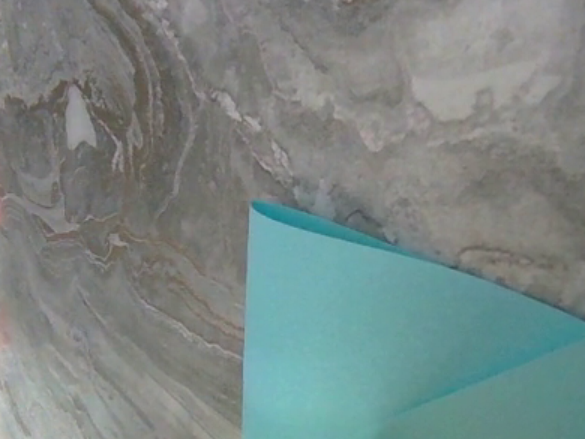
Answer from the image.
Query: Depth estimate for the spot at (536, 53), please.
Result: Roughly 6.5cm
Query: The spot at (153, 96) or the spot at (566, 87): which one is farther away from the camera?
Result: The spot at (153, 96)
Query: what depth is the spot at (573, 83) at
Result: Roughly 6.2cm
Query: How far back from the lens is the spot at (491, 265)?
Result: Roughly 7.2cm
